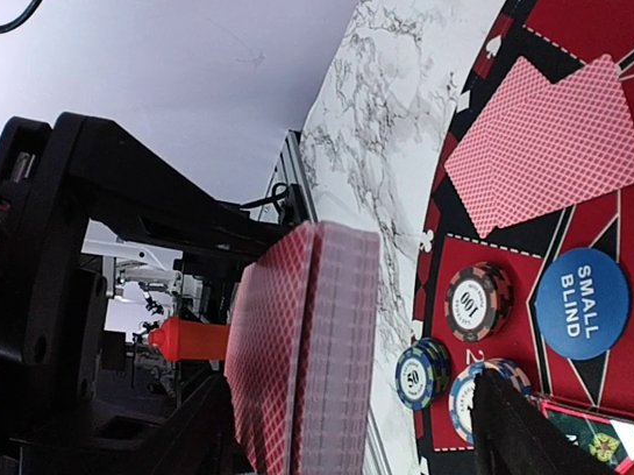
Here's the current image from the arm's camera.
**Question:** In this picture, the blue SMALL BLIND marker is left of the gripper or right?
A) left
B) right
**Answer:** B

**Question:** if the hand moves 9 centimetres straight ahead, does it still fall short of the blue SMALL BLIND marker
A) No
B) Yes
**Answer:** A

